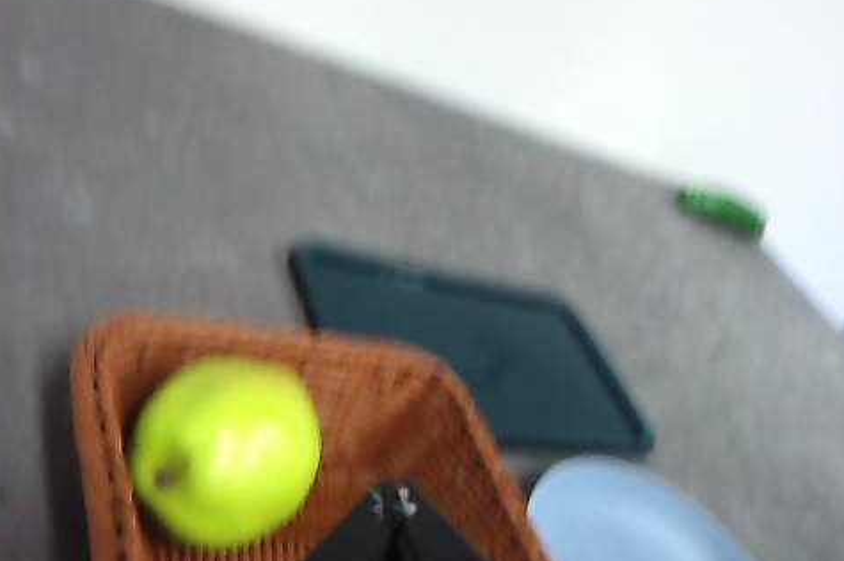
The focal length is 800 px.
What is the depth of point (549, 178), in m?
0.90
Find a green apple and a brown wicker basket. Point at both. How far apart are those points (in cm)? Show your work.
Green apple: pixel (228, 434), depth: about 29.2 cm
Brown wicker basket: pixel (398, 414), depth: about 42.0 cm
Difference in the image plane: about 6.3 cm
Depth difference = 42.0 - 29.2 = 12.8 cm
Straight-line distance = sqrt(difference in the image plane^2 + depth difference^2) = sqrt(6.3^2 + 12.8^2) = 14.3 cm
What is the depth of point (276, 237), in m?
0.54
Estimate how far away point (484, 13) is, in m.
0.84
